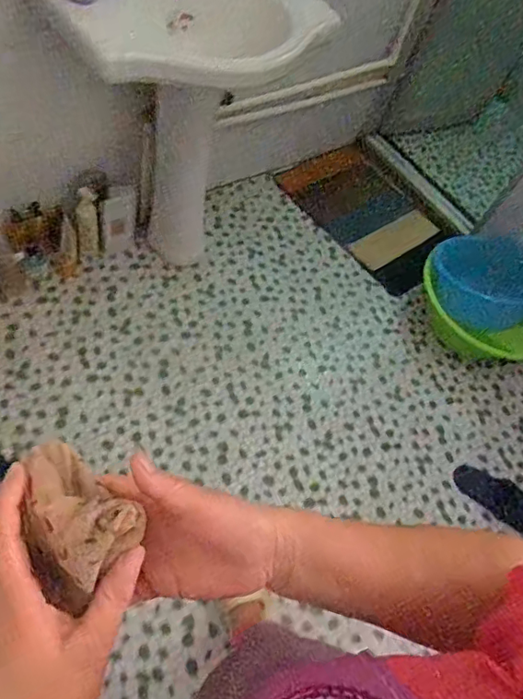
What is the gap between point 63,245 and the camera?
1.49m

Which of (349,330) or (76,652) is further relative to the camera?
(349,330)

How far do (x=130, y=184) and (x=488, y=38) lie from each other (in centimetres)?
124.1

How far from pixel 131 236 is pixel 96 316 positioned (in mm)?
267

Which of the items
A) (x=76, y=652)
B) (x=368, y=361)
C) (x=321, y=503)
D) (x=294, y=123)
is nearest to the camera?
(x=76, y=652)

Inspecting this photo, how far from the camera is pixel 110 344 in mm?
1461

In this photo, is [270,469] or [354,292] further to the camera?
[354,292]

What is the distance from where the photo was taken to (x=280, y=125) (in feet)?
5.87

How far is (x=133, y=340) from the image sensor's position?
1483 millimetres

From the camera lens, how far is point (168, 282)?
1593 mm

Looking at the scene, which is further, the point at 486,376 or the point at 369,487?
the point at 486,376

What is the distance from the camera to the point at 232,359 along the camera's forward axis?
1.52 meters

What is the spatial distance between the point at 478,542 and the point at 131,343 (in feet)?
4.01

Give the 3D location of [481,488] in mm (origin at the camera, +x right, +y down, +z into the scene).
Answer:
(612, 386, 1483)

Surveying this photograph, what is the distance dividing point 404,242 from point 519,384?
60.1 cm

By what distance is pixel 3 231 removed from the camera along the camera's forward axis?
1.40 m

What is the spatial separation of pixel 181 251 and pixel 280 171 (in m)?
0.49

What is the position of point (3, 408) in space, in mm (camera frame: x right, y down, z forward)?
(-629, 142, 1296)

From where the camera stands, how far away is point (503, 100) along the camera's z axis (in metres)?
1.86

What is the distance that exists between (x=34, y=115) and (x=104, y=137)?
17.8 centimetres

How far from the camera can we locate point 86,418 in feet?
4.40

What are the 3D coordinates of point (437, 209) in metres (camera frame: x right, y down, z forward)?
(0.628, -0.497, 1.895)

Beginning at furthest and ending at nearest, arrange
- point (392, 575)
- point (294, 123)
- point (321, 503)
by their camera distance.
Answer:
1. point (294, 123)
2. point (321, 503)
3. point (392, 575)
